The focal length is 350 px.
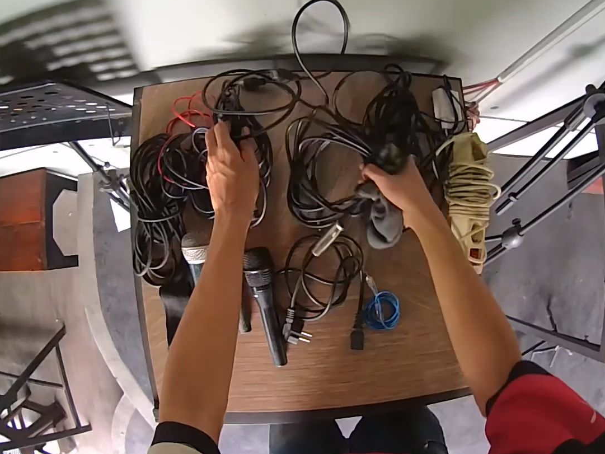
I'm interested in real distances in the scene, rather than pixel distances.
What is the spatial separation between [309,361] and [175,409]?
0.312 metres

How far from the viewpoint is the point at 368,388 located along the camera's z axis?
0.547 meters

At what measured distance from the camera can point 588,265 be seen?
51.54 inches

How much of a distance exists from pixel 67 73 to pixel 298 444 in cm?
85.8

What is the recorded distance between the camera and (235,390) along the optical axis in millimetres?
542

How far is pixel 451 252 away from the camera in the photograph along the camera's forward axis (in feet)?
1.236

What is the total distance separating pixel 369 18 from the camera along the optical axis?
1.615 ft

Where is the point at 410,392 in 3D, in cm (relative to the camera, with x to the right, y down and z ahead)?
(19.5, 30.1, 55.5)

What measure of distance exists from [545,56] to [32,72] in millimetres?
1010

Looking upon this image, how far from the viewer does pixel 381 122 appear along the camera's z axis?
0.535 metres

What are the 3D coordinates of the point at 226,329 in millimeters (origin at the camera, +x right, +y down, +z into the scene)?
(-81, 109, 348)

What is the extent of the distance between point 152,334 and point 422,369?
47.7 cm

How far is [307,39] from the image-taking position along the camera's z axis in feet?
1.664

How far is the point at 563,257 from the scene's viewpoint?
1.302m

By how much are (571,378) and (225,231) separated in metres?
1.922

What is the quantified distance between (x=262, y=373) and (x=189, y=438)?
0.998 feet

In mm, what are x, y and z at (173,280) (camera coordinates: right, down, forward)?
(-209, 85, 525)

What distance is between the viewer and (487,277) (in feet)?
4.313
